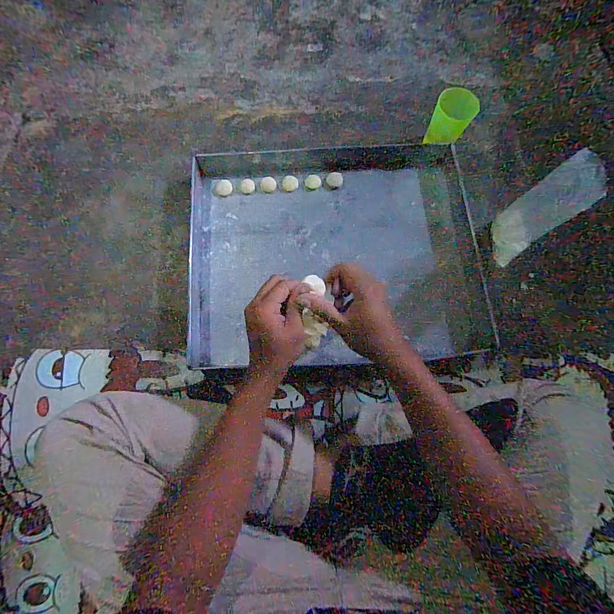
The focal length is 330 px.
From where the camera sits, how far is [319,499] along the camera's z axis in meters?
0.43

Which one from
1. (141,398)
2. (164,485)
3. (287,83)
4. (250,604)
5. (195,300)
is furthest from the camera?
(287,83)

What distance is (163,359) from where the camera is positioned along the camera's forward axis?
0.60 meters

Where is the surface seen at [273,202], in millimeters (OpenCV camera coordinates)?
(-67, -210, 673)

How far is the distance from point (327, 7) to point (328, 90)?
0.24 meters

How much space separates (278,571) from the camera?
38.0 centimetres

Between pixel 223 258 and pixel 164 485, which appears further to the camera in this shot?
pixel 223 258

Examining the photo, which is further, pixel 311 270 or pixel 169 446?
pixel 311 270

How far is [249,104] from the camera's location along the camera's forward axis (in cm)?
73.9

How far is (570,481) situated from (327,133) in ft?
2.27

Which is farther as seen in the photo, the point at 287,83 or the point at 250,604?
the point at 287,83

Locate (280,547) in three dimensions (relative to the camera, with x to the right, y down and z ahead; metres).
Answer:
(-0.031, 0.284, 0.395)

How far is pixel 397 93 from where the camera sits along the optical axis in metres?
0.73

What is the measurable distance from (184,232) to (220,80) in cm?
38.6

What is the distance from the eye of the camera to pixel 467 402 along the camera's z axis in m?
0.46

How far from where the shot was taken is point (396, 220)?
64.8 centimetres

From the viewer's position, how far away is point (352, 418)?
522 mm

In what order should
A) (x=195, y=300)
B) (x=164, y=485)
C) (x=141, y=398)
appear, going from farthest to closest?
(x=195, y=300) → (x=141, y=398) → (x=164, y=485)

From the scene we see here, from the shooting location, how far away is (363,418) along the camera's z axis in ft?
1.71

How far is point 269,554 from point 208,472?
0.12 meters

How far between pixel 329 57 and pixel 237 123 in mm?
283

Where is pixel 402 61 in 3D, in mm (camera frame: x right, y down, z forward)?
(220, -564, 766)

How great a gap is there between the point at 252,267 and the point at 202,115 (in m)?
0.37
